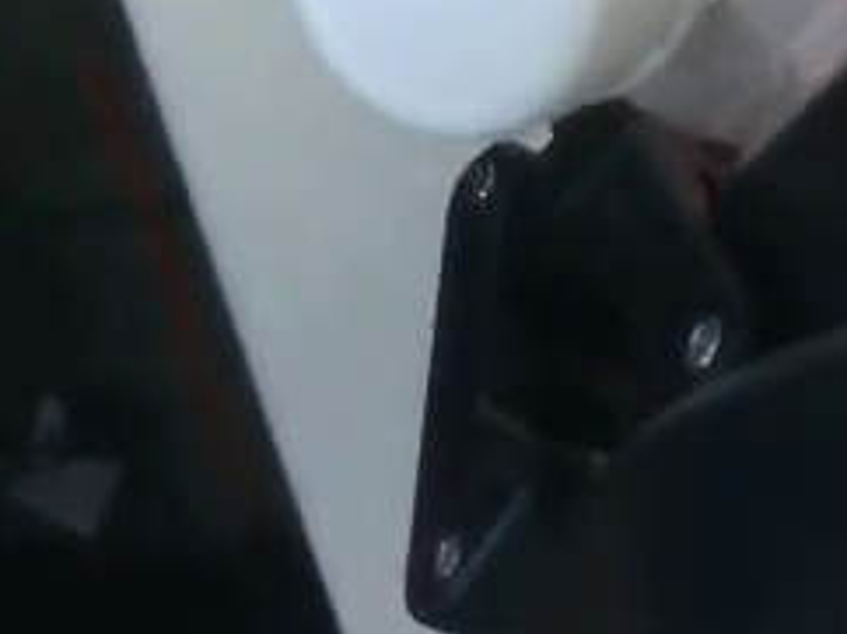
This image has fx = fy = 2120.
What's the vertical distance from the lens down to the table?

0.454 m.

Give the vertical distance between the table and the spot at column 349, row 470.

0.000 m.

